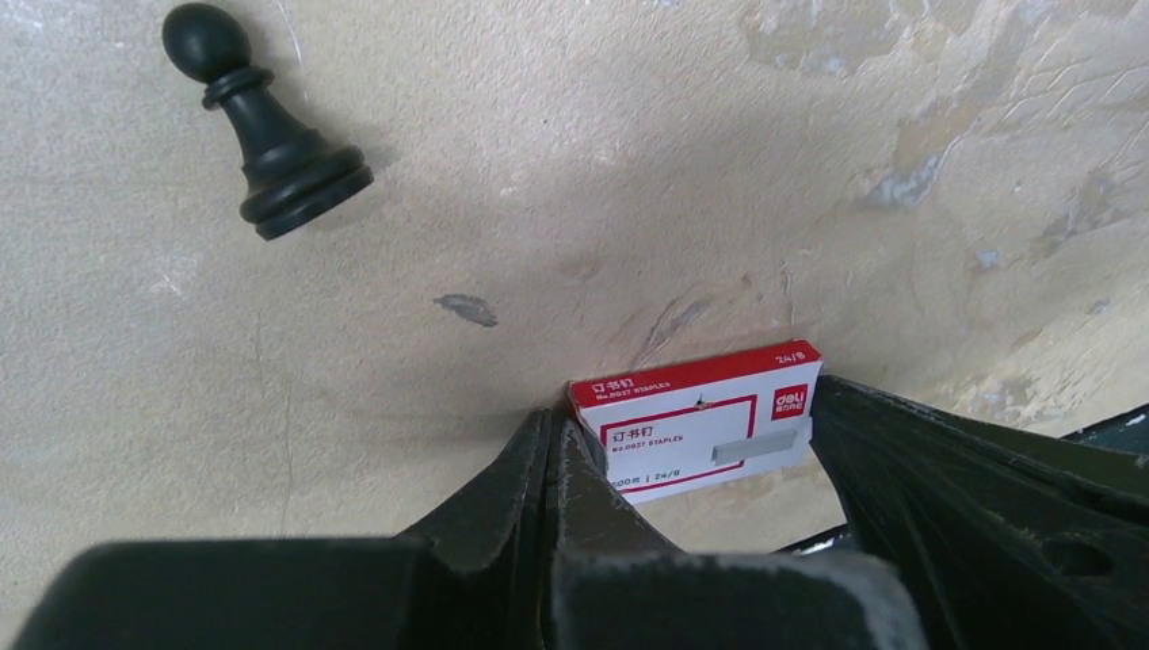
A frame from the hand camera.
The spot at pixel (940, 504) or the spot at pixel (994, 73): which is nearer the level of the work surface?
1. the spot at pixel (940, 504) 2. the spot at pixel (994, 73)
2.
